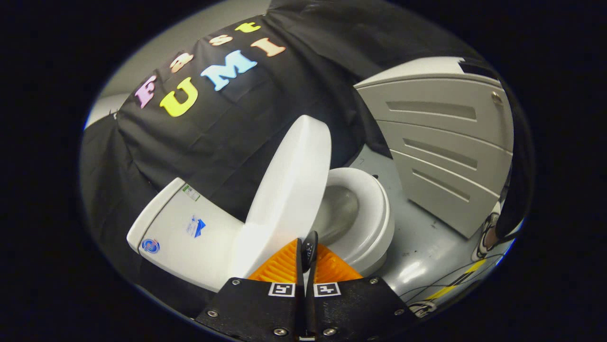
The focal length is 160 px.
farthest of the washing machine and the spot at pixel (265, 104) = not in frame
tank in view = 1
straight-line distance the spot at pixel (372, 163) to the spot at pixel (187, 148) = 1214 millimetres
